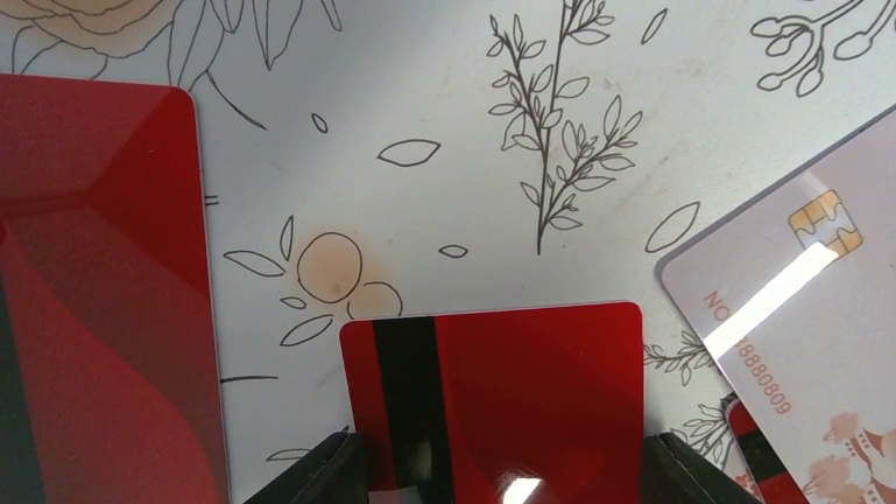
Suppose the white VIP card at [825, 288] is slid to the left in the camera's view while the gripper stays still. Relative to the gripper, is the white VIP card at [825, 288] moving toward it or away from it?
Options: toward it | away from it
toward it

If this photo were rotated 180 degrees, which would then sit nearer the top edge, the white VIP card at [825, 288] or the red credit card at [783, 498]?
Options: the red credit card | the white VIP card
the red credit card

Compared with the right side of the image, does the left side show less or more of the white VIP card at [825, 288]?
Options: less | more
less

